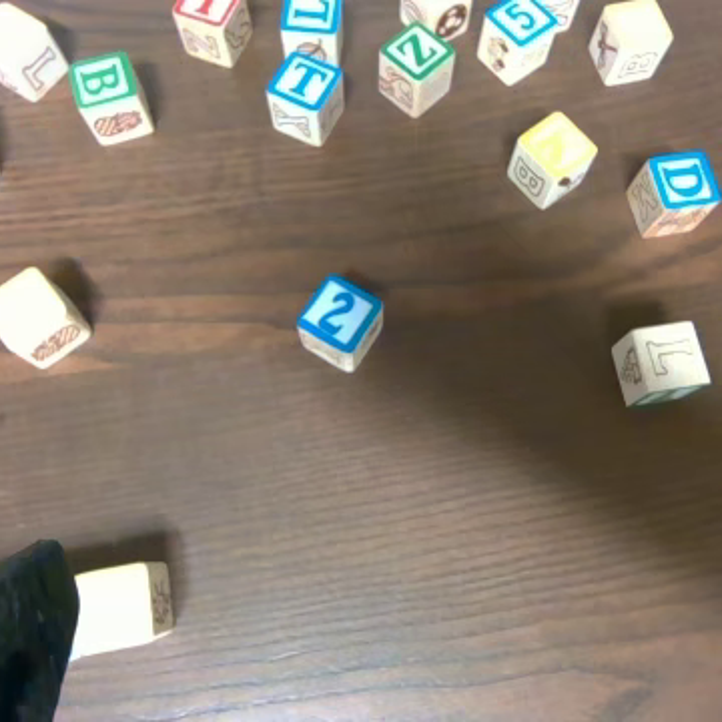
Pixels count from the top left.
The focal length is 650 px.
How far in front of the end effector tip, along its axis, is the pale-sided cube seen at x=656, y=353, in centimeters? 19.6
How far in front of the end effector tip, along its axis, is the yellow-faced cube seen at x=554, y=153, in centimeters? 26.6
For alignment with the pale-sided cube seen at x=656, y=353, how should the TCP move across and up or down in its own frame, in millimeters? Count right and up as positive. [117, -49]
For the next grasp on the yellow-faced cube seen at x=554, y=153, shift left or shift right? right
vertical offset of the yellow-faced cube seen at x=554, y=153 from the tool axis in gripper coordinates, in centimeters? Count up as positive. 2.9
